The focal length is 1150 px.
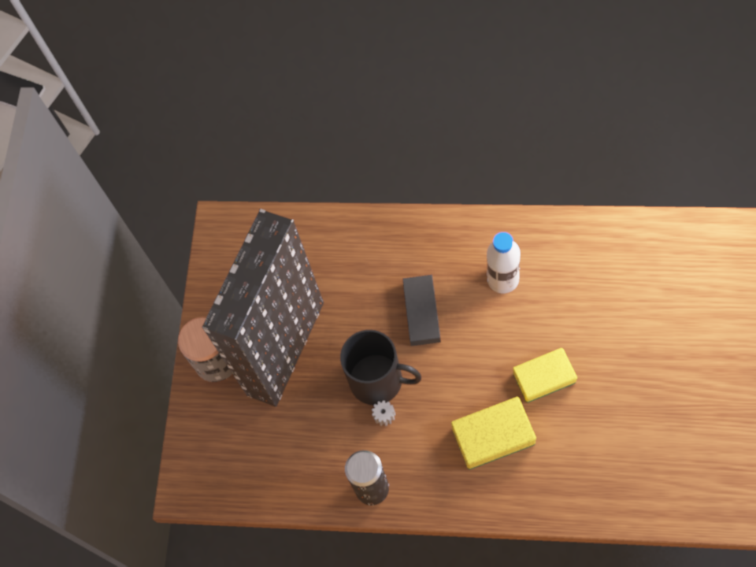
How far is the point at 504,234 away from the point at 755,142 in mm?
1185

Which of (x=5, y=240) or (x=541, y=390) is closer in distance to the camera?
(x=5, y=240)

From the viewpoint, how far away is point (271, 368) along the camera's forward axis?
1749 millimetres

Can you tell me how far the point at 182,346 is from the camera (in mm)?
1781

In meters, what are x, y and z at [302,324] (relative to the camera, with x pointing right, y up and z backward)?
(-0.120, -0.065, -1.831)

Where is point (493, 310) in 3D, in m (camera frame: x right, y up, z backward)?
(0.188, -0.044, -1.872)

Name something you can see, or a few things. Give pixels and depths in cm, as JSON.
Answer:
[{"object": "sponge", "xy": [544, 375], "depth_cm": 179.3}, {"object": "box", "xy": [265, 308], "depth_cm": 163.5}]

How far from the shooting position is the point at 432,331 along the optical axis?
1.843 meters

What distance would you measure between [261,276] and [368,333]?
243 millimetres

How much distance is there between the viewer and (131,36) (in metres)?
2.991

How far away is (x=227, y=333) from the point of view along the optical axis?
1.564 metres

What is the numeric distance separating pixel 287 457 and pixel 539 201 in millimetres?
1121

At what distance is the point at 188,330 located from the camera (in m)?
1.790

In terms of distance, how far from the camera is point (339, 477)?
1.786 m

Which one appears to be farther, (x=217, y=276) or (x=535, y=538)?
(x=217, y=276)

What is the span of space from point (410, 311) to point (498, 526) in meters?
0.369

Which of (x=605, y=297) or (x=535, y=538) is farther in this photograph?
(x=605, y=297)

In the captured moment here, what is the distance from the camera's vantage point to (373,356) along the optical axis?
6.090ft
